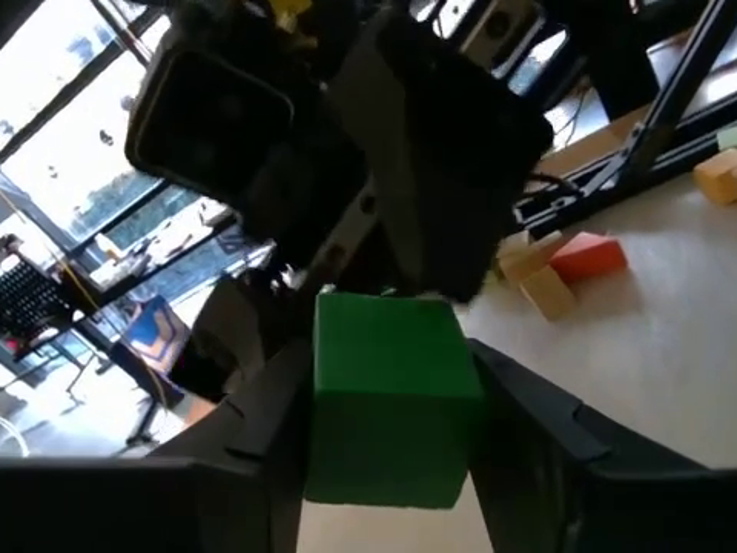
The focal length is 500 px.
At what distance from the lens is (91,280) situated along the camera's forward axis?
2.08 meters

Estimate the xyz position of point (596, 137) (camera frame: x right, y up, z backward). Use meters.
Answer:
(0.271, 0.166, -0.621)

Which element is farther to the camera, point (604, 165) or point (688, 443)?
point (604, 165)

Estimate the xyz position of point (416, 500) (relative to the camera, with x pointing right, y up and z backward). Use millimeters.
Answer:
(9, -41, -93)

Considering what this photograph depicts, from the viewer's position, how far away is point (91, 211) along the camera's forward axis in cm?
330.9

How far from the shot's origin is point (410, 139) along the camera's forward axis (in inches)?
4.38

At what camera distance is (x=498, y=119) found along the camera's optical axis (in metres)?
0.13

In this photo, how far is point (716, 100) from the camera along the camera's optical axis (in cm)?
52.7

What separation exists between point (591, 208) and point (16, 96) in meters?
3.53

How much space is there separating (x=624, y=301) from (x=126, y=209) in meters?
3.49

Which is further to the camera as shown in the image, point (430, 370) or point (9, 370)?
point (9, 370)

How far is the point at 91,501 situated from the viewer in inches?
1.34

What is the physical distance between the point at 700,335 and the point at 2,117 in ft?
12.38

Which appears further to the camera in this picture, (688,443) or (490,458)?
(688,443)

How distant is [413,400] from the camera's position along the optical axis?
81 mm

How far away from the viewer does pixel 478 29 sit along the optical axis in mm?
140

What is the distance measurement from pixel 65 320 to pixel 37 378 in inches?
95.26

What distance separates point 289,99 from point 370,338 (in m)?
0.11

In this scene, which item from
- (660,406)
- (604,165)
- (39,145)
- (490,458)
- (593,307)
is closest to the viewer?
(490,458)

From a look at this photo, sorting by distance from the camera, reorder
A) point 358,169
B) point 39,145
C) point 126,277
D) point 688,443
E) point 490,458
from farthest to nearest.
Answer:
1. point 39,145
2. point 126,277
3. point 688,443
4. point 358,169
5. point 490,458

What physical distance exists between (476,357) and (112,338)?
295.8 centimetres

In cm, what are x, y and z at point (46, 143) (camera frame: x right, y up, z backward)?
(-209.0, 86.4, -304.1)

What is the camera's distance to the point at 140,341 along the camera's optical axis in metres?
2.67
